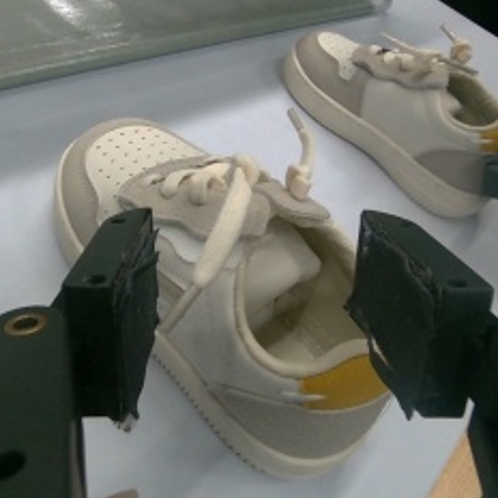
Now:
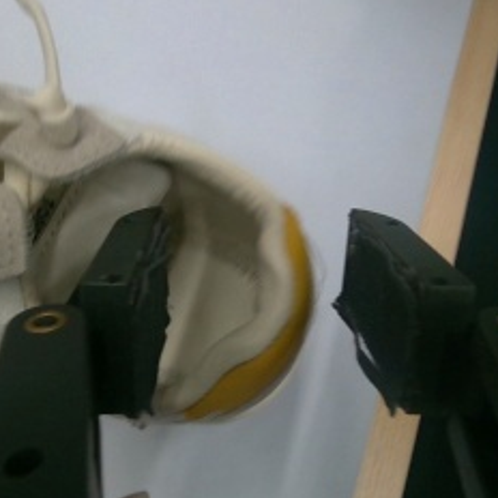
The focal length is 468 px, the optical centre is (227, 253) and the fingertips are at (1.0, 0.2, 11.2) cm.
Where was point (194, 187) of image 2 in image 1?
[330, 286]
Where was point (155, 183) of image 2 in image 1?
[312, 264]
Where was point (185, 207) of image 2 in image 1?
[309, 303]
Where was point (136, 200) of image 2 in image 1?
[295, 268]
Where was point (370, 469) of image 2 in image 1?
out of view
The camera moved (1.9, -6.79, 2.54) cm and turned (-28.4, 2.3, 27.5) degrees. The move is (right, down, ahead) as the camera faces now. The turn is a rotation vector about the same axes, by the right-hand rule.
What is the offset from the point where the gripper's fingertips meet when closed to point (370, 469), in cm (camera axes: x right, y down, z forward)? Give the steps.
Match in image 1: out of view, so can't triangulate
Estimated depth ≈ 16.4 cm
Right of the camera = (x - centre x) · depth / focal length = (370 - 227) · 16.4 / 468 = 5.0 cm
Down from the camera = (y - centre y) · depth / focal length = (469 - 253) · 16.4 / 468 = 7.6 cm
From the fingertips = (right, down, depth) - fingertips = (5.0, 7.6, 16.4) - (1.0, 0.2, 11.2) = (4.0, 7.4, 5.2) cm
Would closing now pinch that exact spot? no
